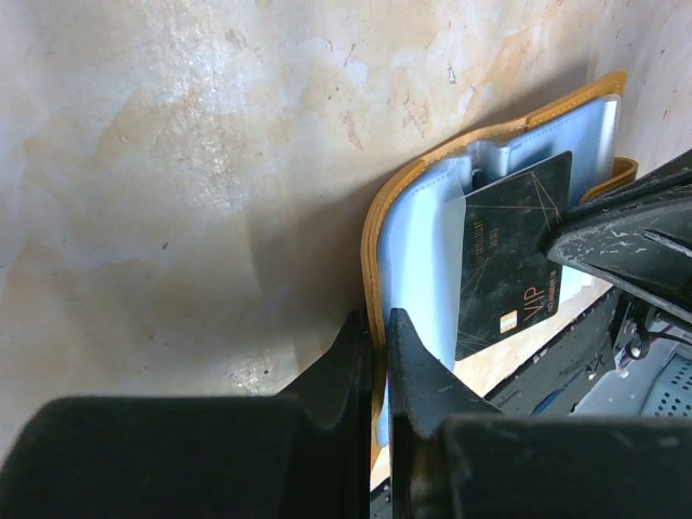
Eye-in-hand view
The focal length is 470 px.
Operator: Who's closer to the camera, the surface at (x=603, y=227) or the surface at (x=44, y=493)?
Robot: The nearer one is the surface at (x=44, y=493).
